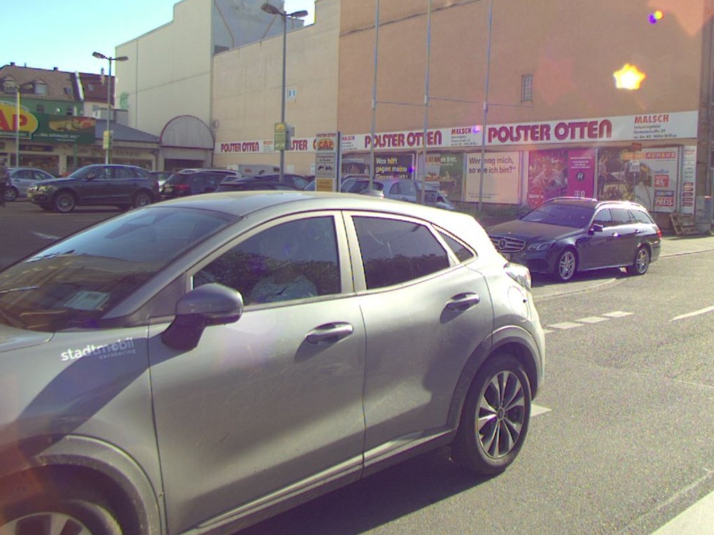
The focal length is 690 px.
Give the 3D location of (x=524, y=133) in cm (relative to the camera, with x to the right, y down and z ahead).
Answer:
(818, -631, 3339)

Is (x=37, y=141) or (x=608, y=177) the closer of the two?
(x=608, y=177)

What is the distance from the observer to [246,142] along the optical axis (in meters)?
57.0

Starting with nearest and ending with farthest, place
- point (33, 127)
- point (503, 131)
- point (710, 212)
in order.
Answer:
point (710, 212) → point (503, 131) → point (33, 127)

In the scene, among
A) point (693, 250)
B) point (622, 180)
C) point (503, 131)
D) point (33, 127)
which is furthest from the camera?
point (33, 127)

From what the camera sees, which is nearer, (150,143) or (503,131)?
(503,131)

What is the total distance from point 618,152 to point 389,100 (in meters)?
16.0

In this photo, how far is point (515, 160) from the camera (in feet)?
111

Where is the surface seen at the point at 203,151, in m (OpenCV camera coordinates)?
(-14.20, -10.23, 62.18)

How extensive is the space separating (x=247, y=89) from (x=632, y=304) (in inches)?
1992

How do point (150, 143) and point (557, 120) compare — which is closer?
point (557, 120)

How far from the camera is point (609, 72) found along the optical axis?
29.6m

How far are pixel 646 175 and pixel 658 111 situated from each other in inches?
99.5

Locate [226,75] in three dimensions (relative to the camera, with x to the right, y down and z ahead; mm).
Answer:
(-11685, -16423, 59675)

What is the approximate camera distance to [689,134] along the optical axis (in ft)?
88.8

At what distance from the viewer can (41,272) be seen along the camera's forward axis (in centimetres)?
343

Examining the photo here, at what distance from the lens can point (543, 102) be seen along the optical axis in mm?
32390

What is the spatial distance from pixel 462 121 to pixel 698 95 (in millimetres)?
12573

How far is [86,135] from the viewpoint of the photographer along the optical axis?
52130mm

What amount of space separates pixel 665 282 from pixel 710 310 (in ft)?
10.5

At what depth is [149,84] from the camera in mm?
74558

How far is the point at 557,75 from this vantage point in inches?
1246

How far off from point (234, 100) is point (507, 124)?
3122 cm
